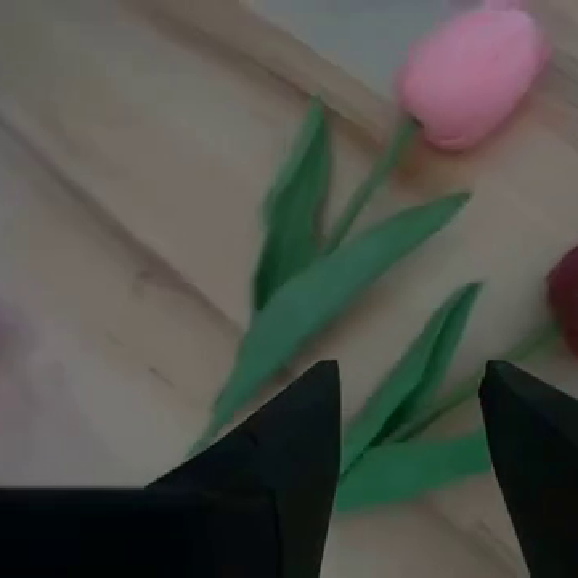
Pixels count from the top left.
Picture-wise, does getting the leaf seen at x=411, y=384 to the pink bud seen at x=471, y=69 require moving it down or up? Up
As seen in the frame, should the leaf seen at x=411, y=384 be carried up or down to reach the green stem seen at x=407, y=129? Up
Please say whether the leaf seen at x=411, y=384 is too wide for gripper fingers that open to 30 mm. No
